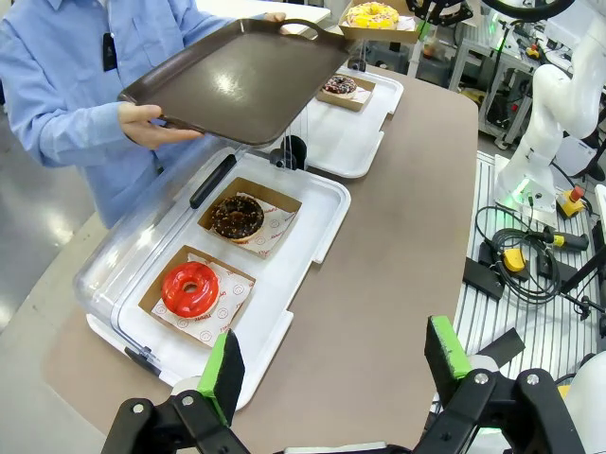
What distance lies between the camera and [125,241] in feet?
1.232

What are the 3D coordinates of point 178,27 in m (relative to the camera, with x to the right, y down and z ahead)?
(-0.265, -0.439, 0.614)

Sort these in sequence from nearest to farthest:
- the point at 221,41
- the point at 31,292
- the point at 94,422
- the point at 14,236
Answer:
the point at 94,422
the point at 221,41
the point at 31,292
the point at 14,236

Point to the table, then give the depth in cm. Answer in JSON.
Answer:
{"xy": [398, 236], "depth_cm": 61.9}

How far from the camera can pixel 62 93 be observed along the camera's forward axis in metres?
0.453

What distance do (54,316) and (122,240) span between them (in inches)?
56.18

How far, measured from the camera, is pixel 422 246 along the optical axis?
60.9cm

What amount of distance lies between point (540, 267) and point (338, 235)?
1.911 feet

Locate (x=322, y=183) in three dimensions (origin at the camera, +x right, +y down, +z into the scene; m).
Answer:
(0.039, -0.092, 0.655)

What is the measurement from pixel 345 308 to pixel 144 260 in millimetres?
313

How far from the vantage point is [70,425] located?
1039 mm

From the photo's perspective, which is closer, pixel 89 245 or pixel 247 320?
pixel 247 320

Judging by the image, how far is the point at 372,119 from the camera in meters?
0.823

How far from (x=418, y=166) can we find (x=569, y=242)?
0.526 meters

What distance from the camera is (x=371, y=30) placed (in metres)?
0.499

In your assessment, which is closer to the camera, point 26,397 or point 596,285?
point 596,285

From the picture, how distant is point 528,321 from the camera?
0.668m

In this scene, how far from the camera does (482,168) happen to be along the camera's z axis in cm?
97.1
